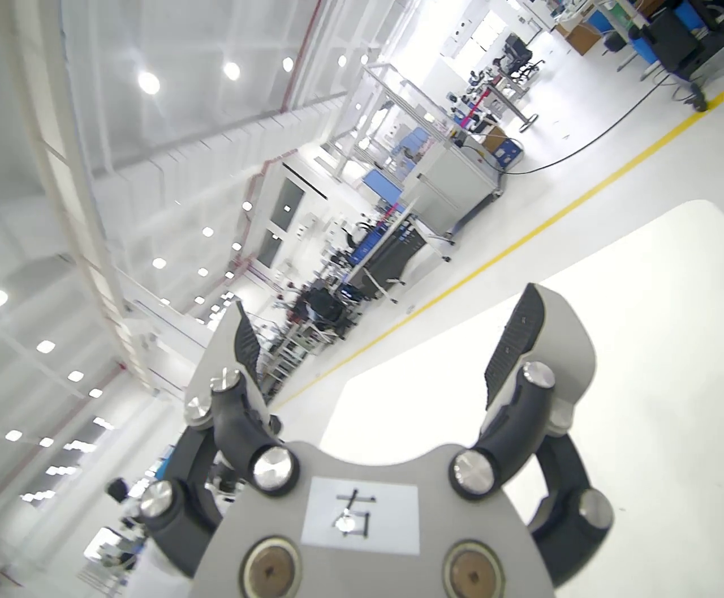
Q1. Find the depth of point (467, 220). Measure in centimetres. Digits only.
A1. 322.2

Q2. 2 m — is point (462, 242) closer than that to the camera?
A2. no

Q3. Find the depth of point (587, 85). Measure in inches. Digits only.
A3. 97.8

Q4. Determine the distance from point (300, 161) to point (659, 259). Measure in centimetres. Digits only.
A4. 564.1

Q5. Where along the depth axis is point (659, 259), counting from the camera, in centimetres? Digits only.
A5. 30.0

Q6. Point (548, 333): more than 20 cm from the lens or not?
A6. no

